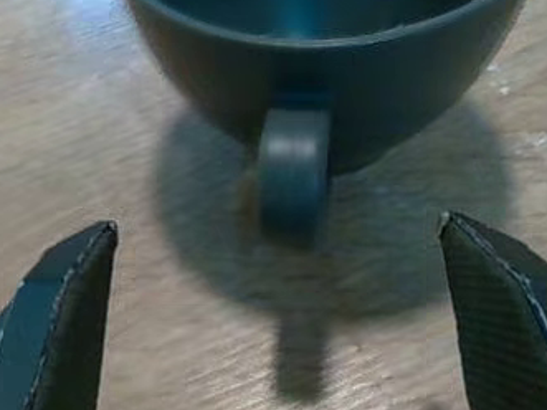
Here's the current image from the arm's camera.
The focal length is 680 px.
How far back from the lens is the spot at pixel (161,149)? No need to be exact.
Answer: 18 centimetres from the camera.
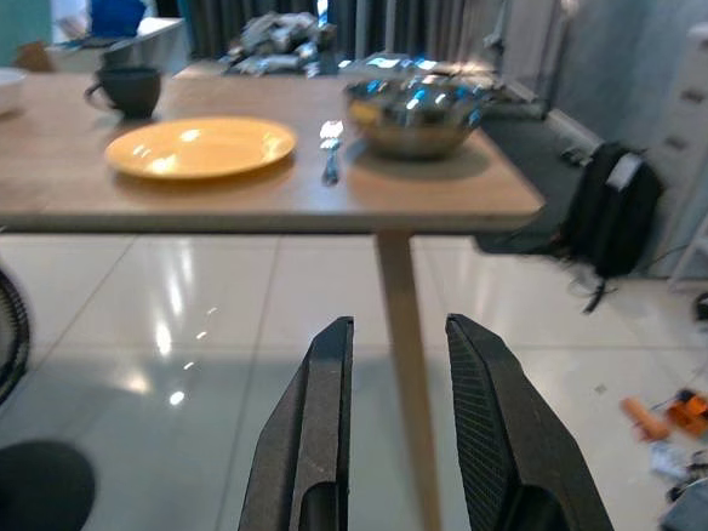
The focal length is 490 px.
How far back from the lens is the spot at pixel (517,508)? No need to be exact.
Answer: 7 centimetres from the camera.
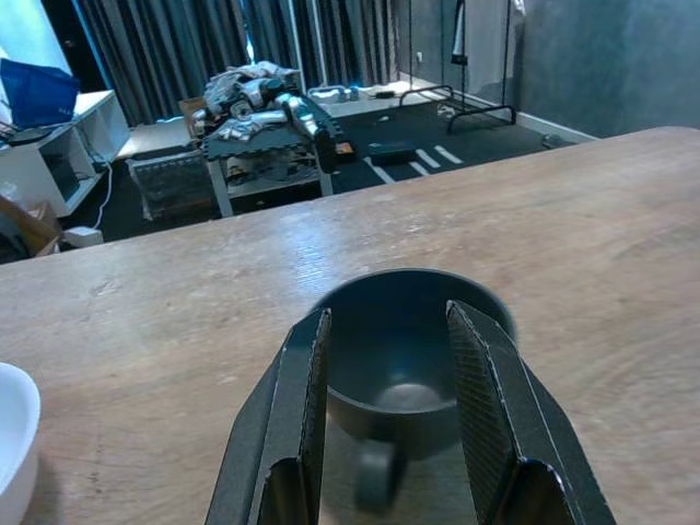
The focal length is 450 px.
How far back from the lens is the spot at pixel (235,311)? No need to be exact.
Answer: 33 centimetres from the camera.
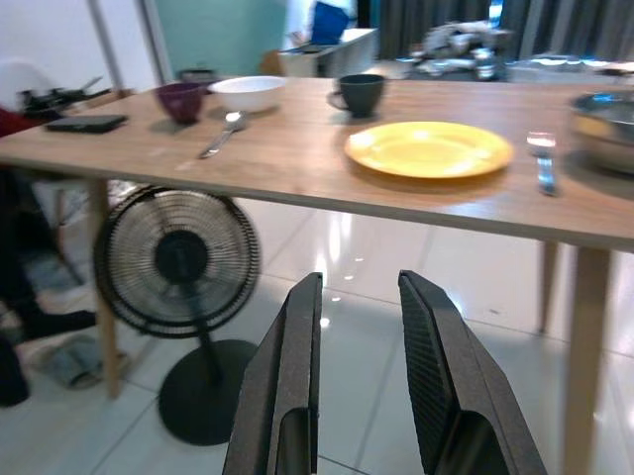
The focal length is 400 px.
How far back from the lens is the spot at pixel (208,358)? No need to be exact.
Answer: 96 centimetres from the camera.
